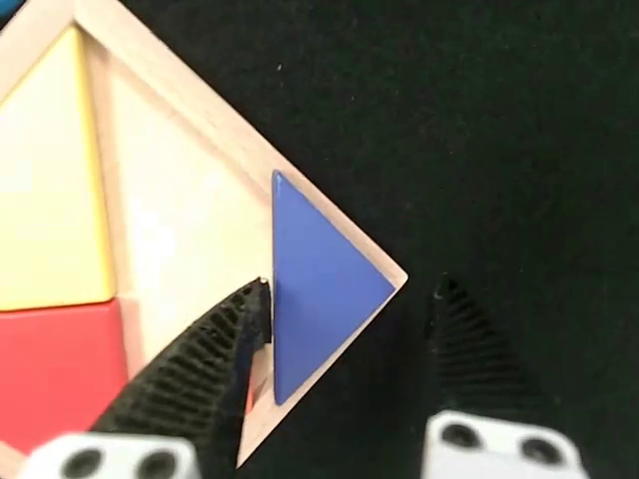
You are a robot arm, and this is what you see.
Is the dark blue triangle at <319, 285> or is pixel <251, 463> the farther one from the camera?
pixel <251, 463>
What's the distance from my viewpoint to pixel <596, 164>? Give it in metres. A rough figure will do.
0.15
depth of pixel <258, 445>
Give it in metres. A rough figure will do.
0.15
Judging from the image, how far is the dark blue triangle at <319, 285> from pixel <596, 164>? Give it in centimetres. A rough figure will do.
11
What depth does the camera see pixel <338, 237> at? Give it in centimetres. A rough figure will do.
12
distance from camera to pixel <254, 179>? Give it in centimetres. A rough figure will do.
13
